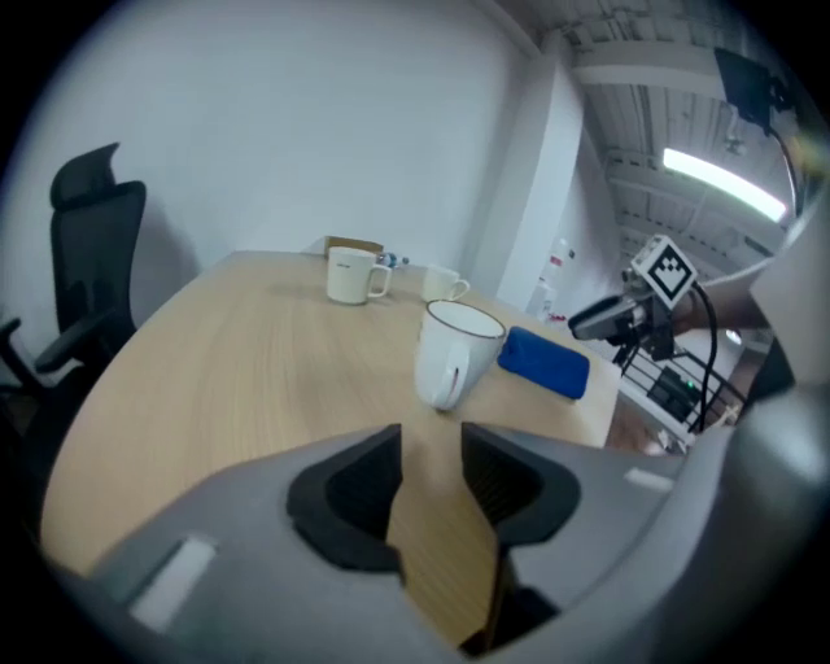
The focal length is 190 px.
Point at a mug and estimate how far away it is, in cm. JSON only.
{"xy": [454, 354], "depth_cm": 15.3}
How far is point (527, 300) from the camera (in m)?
1.397
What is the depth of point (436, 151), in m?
0.770
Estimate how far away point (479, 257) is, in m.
1.238
